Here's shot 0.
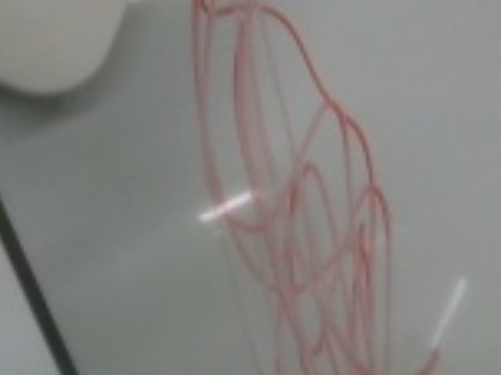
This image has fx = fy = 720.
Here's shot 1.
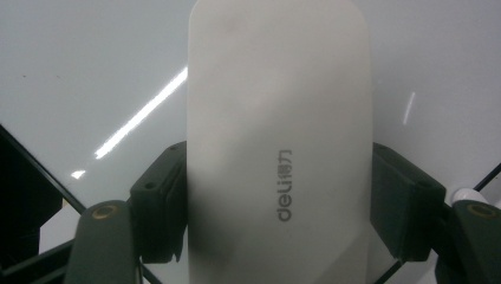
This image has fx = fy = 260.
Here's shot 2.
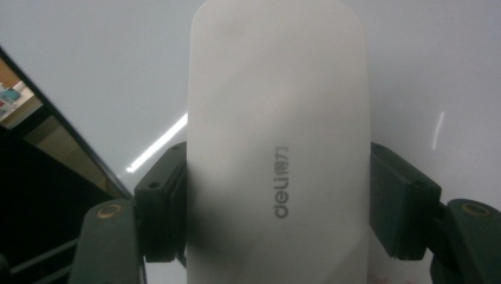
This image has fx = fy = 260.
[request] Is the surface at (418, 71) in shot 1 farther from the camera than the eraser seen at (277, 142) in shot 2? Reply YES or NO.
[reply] YES
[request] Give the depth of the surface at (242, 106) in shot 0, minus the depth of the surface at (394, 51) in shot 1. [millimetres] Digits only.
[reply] 72
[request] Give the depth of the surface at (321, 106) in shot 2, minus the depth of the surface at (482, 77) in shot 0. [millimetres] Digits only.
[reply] -132
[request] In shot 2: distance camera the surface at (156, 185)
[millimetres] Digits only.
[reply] 71
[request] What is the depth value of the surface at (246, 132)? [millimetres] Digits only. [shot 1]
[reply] 83
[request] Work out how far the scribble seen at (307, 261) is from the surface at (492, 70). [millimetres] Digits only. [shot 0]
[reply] 85
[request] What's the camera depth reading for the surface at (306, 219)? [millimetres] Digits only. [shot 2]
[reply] 85
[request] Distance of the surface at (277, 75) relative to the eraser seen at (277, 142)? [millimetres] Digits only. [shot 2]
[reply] 23
